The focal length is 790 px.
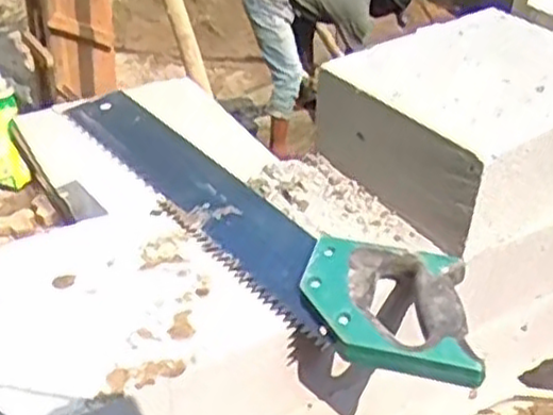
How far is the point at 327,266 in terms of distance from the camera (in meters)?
0.58

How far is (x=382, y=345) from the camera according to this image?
0.53m

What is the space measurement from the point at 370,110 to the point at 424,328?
0.640 ft

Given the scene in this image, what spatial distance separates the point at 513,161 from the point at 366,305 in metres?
0.16

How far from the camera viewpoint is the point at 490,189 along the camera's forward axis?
0.59m

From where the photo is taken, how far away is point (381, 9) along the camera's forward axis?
8.500 feet

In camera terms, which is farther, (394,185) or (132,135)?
(132,135)

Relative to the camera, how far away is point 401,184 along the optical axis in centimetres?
65.1

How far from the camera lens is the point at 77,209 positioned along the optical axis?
3.203ft

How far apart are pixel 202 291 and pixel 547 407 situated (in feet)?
0.85

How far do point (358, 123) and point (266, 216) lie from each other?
0.11m

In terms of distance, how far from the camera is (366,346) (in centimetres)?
52.9

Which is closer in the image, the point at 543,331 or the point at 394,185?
the point at 394,185

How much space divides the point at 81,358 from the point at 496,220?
1.076 ft

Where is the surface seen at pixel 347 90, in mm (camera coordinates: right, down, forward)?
(60, -98, 663)

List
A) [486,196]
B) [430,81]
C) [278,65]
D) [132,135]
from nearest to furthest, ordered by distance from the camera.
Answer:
[486,196]
[430,81]
[132,135]
[278,65]

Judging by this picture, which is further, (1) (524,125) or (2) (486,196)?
(1) (524,125)

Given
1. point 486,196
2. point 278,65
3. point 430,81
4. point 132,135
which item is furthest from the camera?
point 278,65

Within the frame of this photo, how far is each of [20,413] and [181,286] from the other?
14.9 cm

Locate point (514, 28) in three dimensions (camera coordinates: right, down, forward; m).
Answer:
(0.205, -0.155, 0.676)

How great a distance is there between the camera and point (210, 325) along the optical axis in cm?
57.0

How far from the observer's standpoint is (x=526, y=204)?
0.63 m

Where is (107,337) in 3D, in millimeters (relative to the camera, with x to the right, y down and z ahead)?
(-119, 92, 560)
